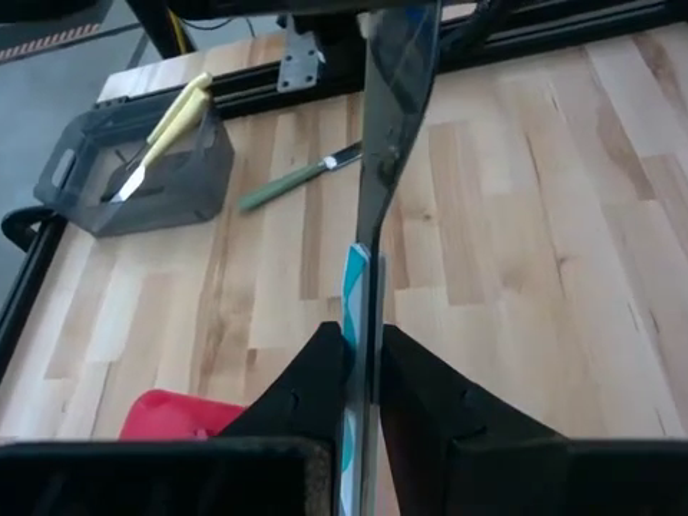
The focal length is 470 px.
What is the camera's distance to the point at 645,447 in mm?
36

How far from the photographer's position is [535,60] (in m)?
0.523

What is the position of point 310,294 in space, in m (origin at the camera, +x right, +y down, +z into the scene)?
(-0.031, 0.033, 0.423)

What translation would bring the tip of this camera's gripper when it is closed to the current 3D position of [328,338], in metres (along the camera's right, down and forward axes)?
(-0.007, -0.003, -0.014)

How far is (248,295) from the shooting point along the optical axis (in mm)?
438

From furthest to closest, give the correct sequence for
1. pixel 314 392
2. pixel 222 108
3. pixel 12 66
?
pixel 12 66 > pixel 222 108 > pixel 314 392

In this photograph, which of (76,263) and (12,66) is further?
(12,66)

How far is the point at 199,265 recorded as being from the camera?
47.2 cm

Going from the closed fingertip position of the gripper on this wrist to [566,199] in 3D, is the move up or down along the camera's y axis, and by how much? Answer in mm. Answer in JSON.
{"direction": "up", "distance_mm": 71}

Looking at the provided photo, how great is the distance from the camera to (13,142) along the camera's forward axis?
2465 millimetres

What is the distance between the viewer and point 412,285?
0.404m

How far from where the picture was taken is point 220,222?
1.639 ft

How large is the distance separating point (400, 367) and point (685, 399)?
12.66 inches

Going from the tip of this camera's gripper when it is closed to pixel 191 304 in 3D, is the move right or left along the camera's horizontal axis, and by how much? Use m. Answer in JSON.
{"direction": "left", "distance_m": 0.154}

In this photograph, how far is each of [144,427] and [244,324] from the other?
123mm

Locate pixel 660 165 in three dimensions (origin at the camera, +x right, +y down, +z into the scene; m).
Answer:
(0.272, -0.080, 0.413)

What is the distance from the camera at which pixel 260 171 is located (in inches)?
20.86

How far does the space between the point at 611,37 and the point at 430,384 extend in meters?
0.579

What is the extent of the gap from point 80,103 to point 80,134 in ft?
7.749

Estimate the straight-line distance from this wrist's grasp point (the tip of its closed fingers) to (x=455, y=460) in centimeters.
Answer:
5.4

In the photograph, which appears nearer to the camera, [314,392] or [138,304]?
[314,392]

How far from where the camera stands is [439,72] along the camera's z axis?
54.6 cm

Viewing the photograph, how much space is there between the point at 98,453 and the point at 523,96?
0.539 meters

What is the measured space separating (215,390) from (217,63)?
1.599 feet

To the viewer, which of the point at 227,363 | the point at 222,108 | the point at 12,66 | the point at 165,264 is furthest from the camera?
the point at 12,66

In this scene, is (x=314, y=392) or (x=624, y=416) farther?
(x=624, y=416)

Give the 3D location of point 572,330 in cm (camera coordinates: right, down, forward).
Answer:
(16.9, 5.4, 35.3)
